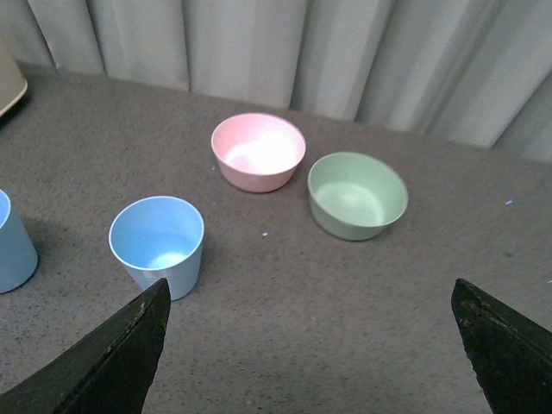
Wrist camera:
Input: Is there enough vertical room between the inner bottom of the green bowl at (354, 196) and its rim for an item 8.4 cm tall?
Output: No
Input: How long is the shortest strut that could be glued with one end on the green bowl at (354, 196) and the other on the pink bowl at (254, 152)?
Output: Around 1.7 cm
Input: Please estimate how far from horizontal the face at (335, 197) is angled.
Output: Around 7 degrees
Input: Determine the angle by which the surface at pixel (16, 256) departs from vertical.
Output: Around 6 degrees
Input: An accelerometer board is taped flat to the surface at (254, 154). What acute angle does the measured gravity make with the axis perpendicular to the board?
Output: Around 9 degrees
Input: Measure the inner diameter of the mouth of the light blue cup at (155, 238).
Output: Around 7.1 cm
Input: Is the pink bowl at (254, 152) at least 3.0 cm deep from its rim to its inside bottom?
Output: Yes
